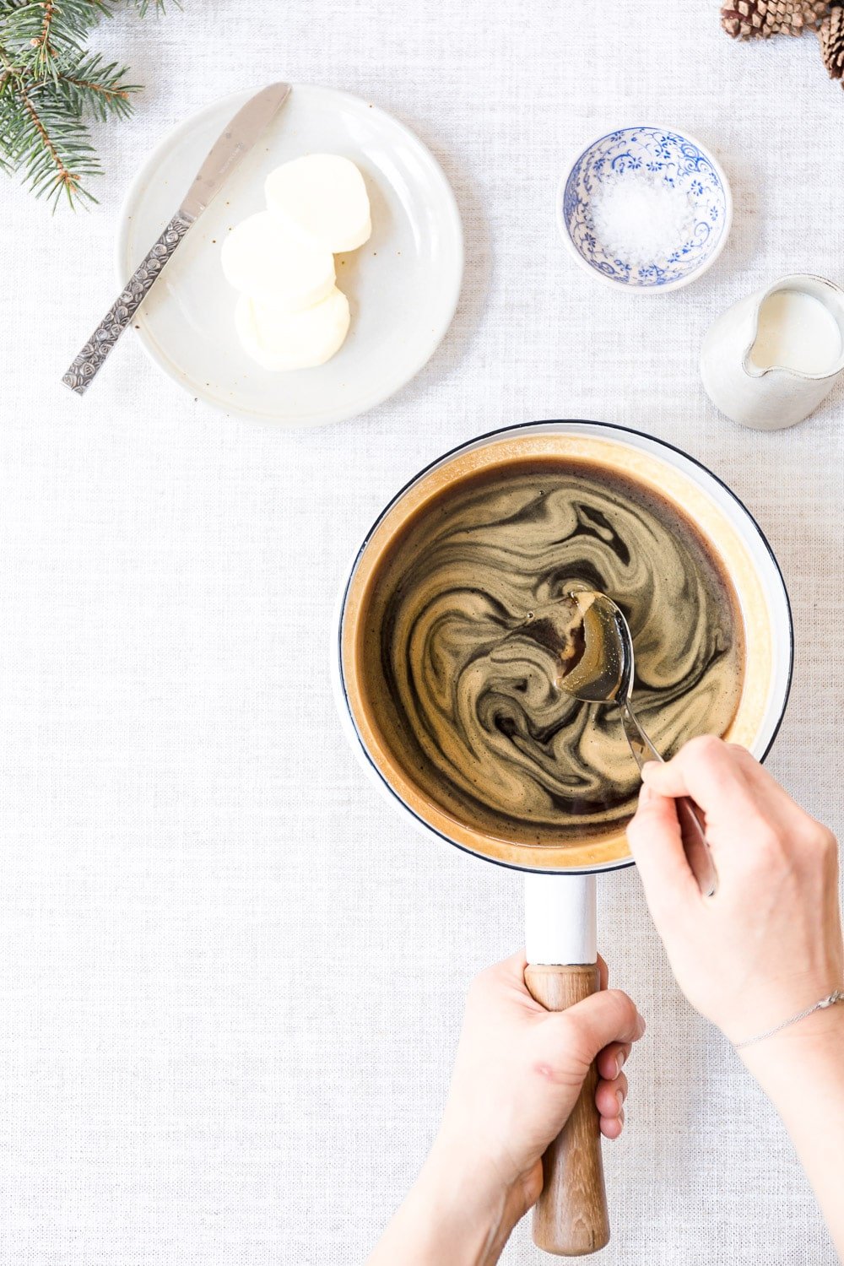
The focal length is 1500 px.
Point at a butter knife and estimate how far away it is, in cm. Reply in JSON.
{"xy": [176, 228], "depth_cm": 64.9}
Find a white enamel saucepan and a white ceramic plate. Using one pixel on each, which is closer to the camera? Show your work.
White enamel saucepan: pixel (572, 858), depth ≈ 60.0 cm
White ceramic plate: pixel (370, 275), depth ≈ 66.1 cm
Depths: 60.0 < 66.1
Closer: white enamel saucepan
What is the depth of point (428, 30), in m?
0.668
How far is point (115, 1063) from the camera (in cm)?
66.4
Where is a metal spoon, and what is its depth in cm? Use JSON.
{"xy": [611, 681], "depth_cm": 62.2}
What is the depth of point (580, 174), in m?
0.656
